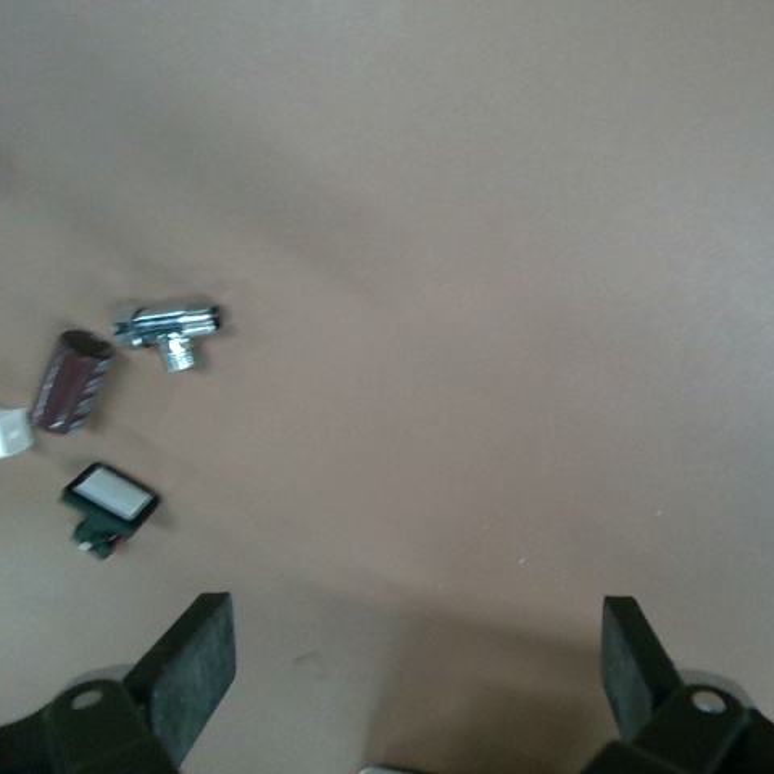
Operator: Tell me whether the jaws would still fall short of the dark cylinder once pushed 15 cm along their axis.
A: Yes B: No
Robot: A
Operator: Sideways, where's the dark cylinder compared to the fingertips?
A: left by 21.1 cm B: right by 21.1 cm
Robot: A
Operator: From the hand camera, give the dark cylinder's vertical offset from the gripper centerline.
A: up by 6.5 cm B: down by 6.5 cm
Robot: A
